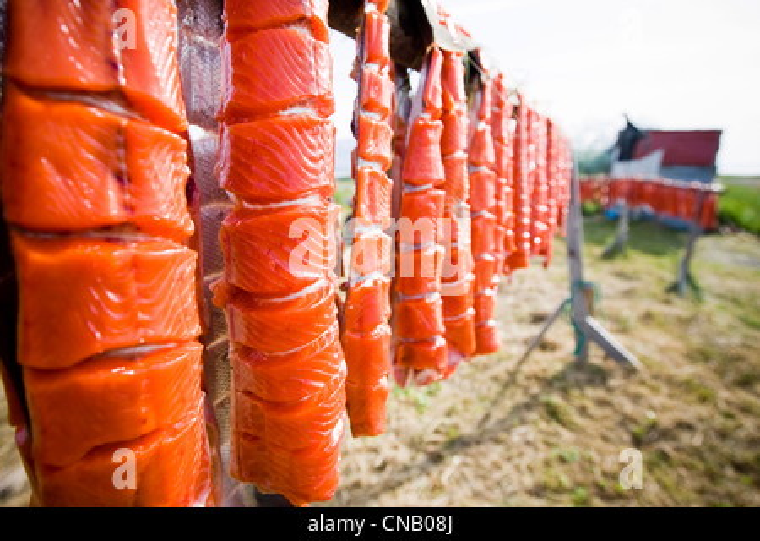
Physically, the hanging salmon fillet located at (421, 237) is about 43.0 centimetres in length.
